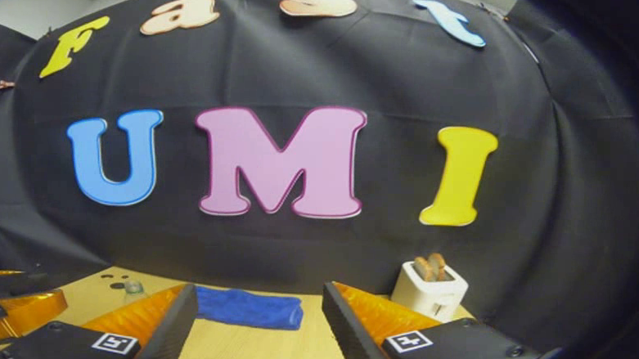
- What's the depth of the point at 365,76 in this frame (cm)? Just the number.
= 51.1
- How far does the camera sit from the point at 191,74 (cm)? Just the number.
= 47.5
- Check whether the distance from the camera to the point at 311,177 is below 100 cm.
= yes
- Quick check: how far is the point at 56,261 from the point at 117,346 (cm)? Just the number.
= 89.5
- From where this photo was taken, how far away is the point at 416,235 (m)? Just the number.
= 0.589
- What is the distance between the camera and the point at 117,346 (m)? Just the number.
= 0.040
